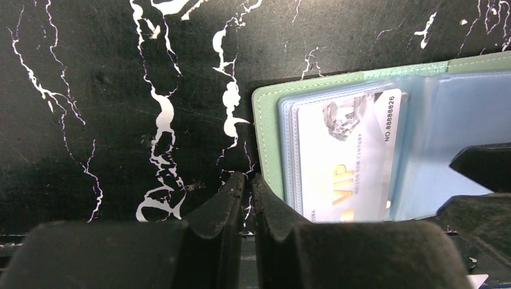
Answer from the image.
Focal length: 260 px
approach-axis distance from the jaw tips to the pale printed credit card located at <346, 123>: 11 millimeters
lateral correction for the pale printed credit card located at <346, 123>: right
